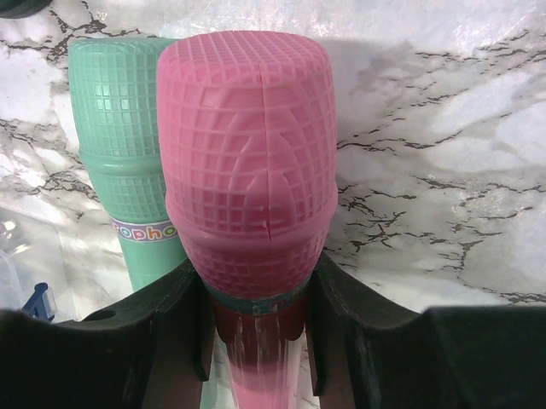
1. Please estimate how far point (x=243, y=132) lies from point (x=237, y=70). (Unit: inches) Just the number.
0.4
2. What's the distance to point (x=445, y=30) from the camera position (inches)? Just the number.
4.0
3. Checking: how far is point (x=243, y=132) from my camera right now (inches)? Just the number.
2.4
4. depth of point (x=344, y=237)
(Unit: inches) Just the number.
5.7
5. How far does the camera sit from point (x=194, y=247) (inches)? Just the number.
3.0
